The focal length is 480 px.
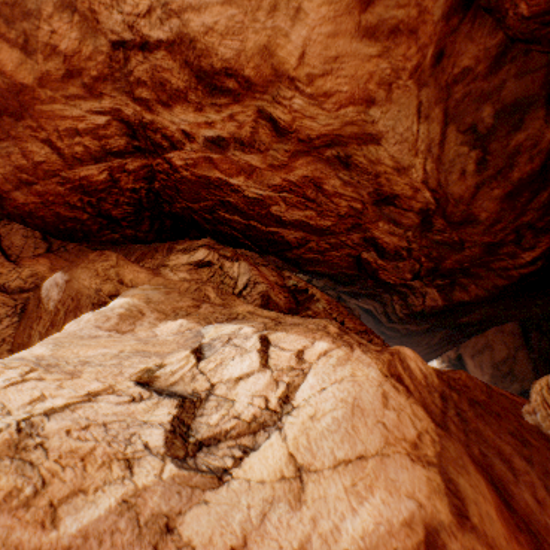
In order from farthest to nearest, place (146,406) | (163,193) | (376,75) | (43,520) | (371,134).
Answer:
(163,193) > (371,134) > (376,75) > (146,406) > (43,520)

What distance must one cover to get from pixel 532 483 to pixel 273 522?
3615 mm

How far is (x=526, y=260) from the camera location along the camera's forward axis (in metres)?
16.4

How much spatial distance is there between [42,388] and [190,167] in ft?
34.1

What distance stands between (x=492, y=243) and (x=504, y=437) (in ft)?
32.7

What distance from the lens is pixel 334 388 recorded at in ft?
21.1

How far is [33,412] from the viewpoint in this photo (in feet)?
19.2

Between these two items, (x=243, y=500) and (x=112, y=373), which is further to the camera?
(x=112, y=373)

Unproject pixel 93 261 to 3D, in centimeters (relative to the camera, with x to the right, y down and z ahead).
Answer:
(-575, -47, 1465)

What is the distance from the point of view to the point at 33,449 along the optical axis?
5.17m

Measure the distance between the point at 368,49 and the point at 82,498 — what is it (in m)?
11.8

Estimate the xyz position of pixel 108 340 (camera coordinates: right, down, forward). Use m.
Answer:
(-3.11, 1.17, 8.82)

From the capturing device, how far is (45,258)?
1837cm

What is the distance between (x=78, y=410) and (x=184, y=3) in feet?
33.0

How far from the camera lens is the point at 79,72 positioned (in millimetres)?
13232

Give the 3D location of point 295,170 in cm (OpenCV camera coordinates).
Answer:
(62, -332, 1473)

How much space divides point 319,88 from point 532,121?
6110 millimetres

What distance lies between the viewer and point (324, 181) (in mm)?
14907

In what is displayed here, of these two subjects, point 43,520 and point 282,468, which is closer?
point 43,520

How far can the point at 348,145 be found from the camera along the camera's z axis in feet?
45.0

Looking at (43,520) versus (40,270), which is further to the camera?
(40,270)

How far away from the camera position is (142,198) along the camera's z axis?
59.5 feet

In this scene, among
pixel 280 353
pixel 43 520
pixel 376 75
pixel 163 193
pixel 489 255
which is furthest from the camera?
pixel 163 193
